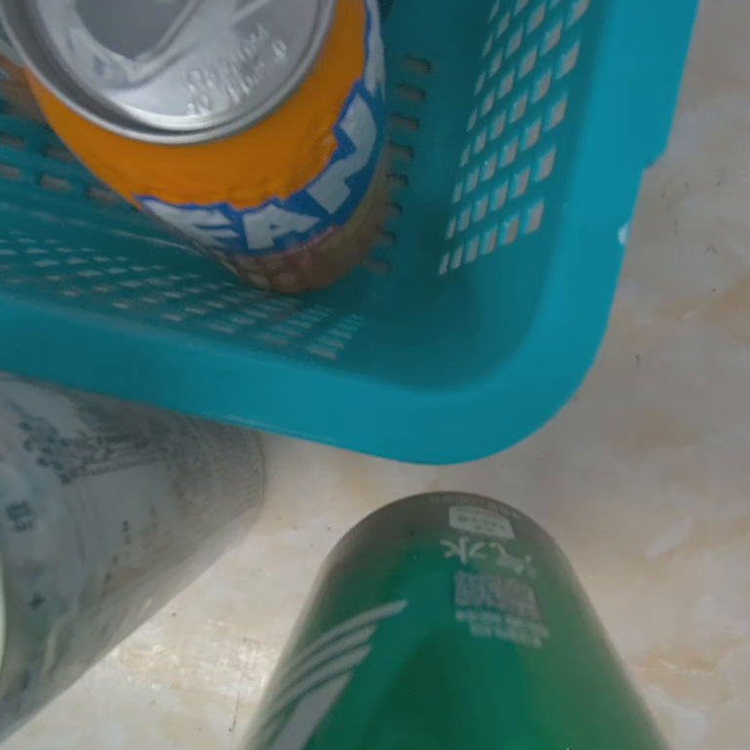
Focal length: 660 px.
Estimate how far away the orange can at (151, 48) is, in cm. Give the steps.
True size ≈ 5.9 cm
Endpoints: (19, 52), (383, 42)
Size in the image = √((383 − 19)² + (52 − 42)²) = 364 px
Depth = focal length × true size ÷ size in the image = 660 × 5.9 ÷ 364 = 10.7 cm
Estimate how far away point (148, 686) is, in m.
0.228
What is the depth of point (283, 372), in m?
0.123
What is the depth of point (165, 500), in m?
0.135
